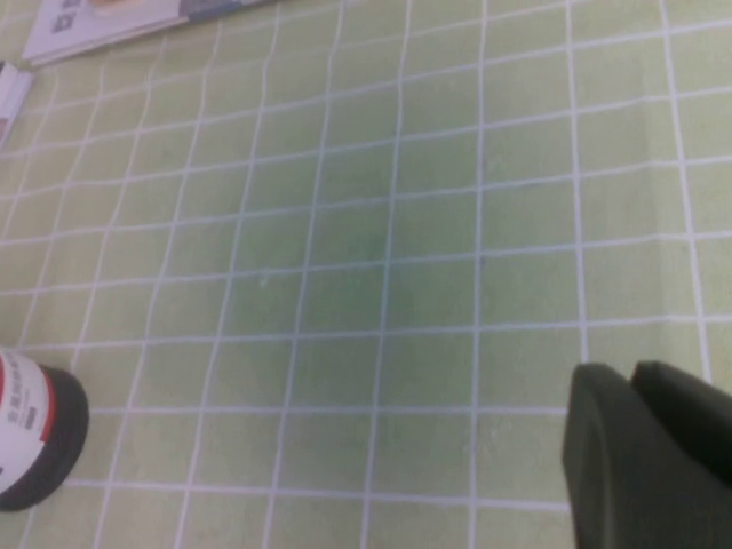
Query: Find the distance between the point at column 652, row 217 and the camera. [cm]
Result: 32.2 cm
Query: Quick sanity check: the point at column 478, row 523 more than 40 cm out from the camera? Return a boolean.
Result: false
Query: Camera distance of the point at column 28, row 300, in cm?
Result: 45.1 cm
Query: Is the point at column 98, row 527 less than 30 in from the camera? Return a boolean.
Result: true
